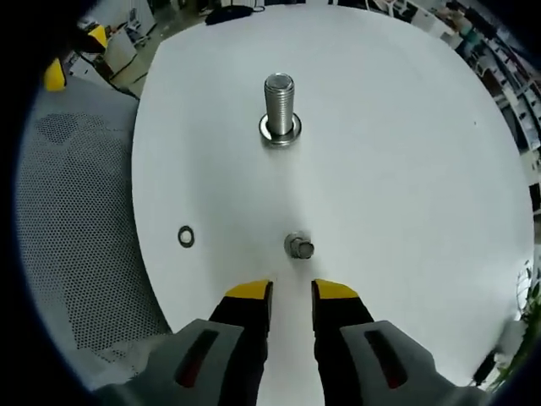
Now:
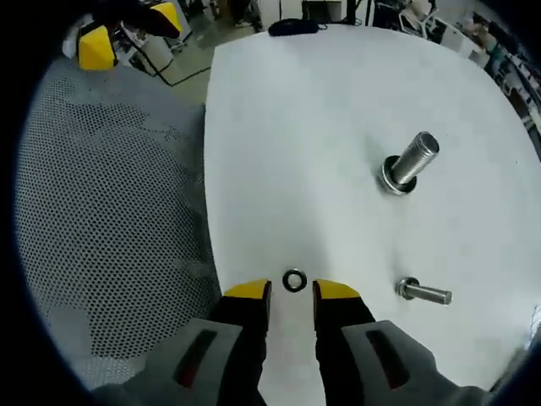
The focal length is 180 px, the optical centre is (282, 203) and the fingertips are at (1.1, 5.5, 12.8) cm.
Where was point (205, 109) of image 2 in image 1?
[140, 103]
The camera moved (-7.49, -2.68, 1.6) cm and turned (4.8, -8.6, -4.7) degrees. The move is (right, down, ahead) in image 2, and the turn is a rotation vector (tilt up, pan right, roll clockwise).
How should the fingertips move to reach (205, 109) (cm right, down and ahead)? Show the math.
In image 1: (140, 103)
Lens distortion: too large to triangulate
Estimated depth ≈ 21.8 cm
Right of the camera ≈ -11.2 cm
Down from the camera ≈ -13.6 cm
Offset = (right, down, depth) − fingertips = (-11.2, -13.6, 21.8) − (1.1, 5.5, 12.8) = (-12.3, -19.1, 9.0) cm
Is that point where the fingertips would close? no
